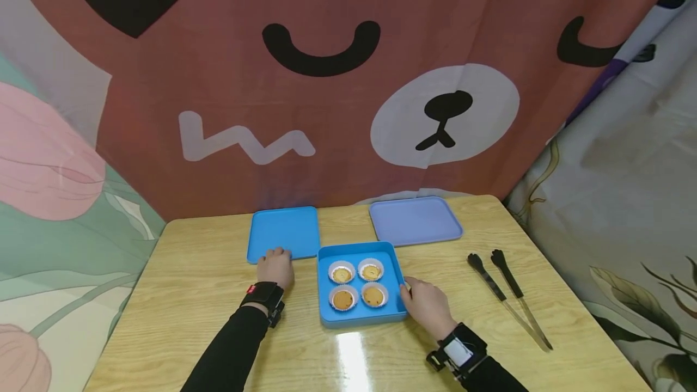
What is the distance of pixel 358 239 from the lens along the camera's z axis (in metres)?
0.690

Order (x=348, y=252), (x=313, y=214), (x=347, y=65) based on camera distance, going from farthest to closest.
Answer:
(x=313, y=214) > (x=348, y=252) > (x=347, y=65)

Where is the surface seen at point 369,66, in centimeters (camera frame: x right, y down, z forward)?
(4.1, -25.7, 45.8)

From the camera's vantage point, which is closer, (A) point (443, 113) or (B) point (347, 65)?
(B) point (347, 65)

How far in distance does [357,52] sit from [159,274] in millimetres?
705

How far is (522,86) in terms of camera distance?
0.520 meters

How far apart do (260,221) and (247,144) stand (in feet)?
0.879

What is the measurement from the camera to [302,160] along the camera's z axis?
60.8cm

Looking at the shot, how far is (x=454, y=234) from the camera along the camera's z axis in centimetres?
70.8

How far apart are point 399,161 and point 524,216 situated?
0.423 meters

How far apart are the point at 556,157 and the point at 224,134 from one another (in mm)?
811

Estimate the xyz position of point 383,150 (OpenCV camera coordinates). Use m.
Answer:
(0.089, -0.123, 0.619)

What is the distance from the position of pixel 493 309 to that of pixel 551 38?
0.592 meters

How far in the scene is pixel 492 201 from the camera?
0.793m

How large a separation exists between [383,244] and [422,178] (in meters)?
0.241

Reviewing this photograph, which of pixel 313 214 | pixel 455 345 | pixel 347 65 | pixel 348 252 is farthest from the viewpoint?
pixel 313 214

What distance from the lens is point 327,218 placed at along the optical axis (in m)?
0.774

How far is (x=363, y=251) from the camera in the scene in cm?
62.9

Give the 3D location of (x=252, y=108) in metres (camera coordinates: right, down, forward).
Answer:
(-0.182, -0.189, 0.500)

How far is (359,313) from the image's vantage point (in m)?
0.543

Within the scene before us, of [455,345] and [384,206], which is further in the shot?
[384,206]

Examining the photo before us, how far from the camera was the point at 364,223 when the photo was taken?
0.738 m

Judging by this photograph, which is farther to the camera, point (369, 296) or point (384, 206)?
point (384, 206)
